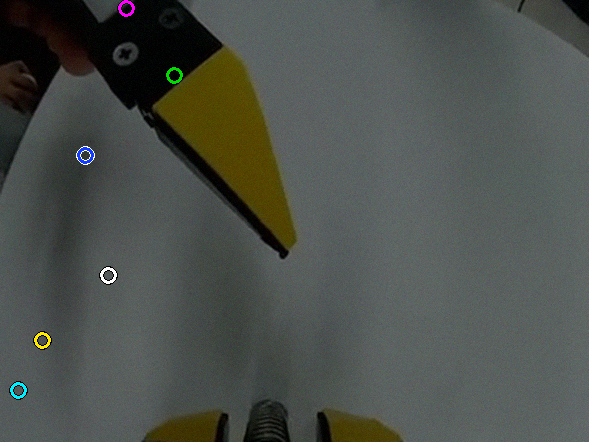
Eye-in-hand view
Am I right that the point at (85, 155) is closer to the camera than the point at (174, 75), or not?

No

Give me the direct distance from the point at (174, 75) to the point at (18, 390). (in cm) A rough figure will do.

17 cm

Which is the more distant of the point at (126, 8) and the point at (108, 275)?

The point at (108, 275)

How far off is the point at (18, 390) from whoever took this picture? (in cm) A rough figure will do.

11 cm

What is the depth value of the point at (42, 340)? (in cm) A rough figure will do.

12 cm

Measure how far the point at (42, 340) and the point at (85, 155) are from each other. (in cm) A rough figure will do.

11 cm

